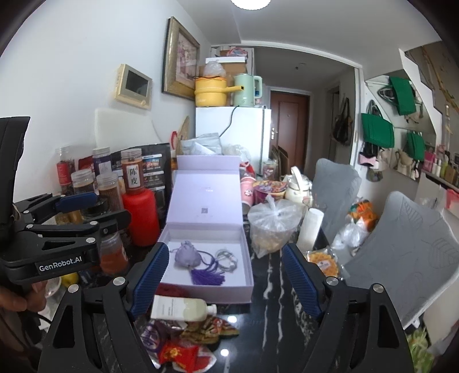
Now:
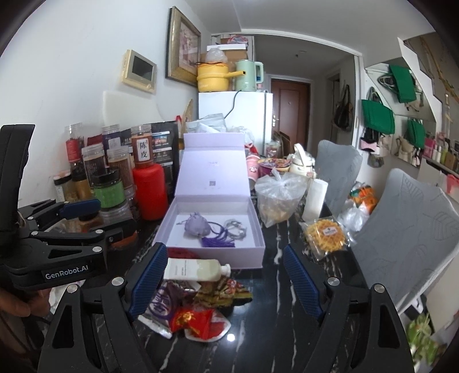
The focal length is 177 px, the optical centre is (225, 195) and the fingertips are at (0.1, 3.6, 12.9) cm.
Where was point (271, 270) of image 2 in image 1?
[260, 305]
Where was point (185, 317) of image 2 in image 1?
[171, 353]
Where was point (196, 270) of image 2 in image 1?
[182, 311]
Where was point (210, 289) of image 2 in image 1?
[197, 327]
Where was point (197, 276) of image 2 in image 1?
[183, 316]
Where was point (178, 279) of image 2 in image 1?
[164, 318]
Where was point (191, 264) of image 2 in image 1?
[178, 304]
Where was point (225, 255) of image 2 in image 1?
[213, 293]
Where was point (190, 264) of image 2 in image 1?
[177, 303]
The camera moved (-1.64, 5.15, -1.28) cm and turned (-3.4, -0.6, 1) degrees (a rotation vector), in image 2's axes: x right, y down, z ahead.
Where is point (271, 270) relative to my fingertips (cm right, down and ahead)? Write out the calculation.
Match in image 1: (260, 305)
Lens distortion: too large to triangulate
Depth ~ 33.1 cm
Right of the camera ~ 9.3 cm
Down from the camera ~ 15.2 cm
From the fingertips = (right, down, depth) - fingertips = (9.3, 15.2, 33.1) - (0.1, 3.6, 12.9) = (9.2, 11.6, 20.2) cm
Between the fingers? no
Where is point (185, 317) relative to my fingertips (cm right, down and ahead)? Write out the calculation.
Match in image 1: (171, 353)
Lens distortion: too large to triangulate
Depth ~ 19.9 cm
Right of the camera ~ -5.6 cm
Down from the camera ~ 16.9 cm
From the fingertips = (right, down, depth) - fingertips = (-5.6, 16.9, 19.9) - (0.1, 3.6, 12.9) = (-5.7, 13.3, 7.0) cm
Between the fingers? no
